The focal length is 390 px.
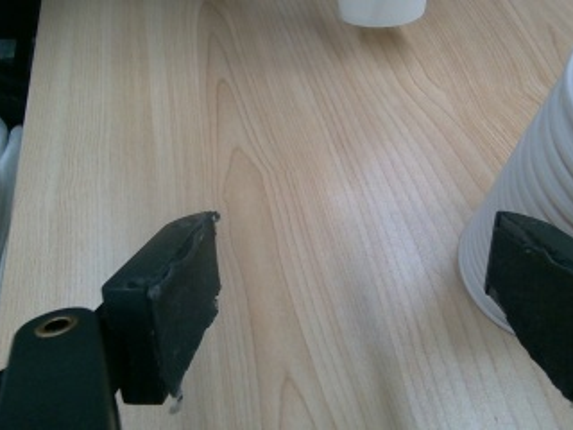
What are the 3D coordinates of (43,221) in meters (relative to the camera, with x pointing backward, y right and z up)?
(-0.219, -0.128, -0.003)

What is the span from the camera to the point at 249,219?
0.668ft

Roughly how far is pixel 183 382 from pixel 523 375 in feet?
0.466

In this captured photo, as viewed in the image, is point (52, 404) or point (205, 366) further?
point (205, 366)

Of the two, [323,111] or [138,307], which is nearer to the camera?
[138,307]

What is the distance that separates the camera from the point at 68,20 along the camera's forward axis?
1.000ft

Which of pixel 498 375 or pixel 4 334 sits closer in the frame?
pixel 498 375

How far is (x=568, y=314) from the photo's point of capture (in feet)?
0.216

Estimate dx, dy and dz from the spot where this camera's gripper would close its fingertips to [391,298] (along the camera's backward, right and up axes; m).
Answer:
(-0.063, 0.029, -0.032)

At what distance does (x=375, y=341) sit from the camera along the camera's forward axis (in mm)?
166

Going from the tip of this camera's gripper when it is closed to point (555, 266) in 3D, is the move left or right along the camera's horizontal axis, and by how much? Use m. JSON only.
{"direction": "right", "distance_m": 0.031}

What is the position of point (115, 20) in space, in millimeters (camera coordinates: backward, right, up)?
(-299, -126, 144)

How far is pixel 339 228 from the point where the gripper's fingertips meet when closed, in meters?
0.084

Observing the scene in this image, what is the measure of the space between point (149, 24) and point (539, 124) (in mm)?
279

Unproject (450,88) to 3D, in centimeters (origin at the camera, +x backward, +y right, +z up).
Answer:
(-23.2, 10.1, 7.8)

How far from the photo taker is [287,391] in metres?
0.161

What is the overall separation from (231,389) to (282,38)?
8.78 inches

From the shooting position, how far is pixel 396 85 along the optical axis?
0.238m

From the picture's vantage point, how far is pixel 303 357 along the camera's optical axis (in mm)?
167

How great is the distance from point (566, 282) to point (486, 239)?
84 millimetres

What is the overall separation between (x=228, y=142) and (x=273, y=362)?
0.412 ft

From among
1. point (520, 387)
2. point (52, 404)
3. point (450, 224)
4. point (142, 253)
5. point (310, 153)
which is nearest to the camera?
point (52, 404)

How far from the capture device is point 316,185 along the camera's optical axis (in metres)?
0.209

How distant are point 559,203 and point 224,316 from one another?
5.49 inches

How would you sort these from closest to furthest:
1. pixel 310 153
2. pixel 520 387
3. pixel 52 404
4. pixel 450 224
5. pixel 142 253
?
pixel 52 404, pixel 142 253, pixel 520 387, pixel 450 224, pixel 310 153

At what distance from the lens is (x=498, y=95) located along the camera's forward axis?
0.225 metres

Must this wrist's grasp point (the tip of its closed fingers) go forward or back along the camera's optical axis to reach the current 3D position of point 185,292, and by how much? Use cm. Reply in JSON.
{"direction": "back", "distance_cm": 3.1}
